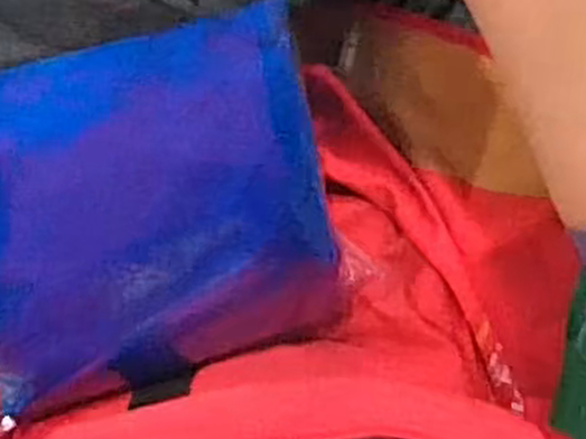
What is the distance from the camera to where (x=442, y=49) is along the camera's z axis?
47.7cm

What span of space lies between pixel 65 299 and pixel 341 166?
0.581 ft

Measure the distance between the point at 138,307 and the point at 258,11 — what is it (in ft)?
0.527

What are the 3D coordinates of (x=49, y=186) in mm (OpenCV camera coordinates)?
(-107, -14, 390)

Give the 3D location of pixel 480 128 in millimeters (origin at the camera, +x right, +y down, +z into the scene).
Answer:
(96, -48, 476)

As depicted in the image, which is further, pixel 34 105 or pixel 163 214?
pixel 163 214

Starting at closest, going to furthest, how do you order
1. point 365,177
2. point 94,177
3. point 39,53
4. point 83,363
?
point 39,53
point 94,177
point 83,363
point 365,177

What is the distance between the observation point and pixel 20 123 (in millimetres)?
367

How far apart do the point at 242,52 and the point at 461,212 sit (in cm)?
17.1

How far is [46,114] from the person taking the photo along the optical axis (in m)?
0.369

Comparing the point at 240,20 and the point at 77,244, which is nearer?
the point at 240,20

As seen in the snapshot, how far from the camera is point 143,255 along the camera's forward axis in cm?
42.2

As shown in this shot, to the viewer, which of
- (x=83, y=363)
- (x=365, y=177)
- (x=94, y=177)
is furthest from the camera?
(x=365, y=177)

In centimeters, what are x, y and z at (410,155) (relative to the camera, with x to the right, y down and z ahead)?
(6.3, -3.5, 49.3)

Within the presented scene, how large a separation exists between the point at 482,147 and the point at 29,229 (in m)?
0.234

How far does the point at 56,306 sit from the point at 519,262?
256 mm

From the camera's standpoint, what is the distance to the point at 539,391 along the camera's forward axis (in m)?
0.563

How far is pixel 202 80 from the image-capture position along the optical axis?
37.4cm

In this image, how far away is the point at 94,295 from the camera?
427 mm

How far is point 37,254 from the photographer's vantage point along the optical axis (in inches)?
16.08

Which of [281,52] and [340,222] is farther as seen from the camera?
[340,222]

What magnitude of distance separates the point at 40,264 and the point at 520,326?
27.6 cm

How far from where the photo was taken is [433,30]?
480 millimetres
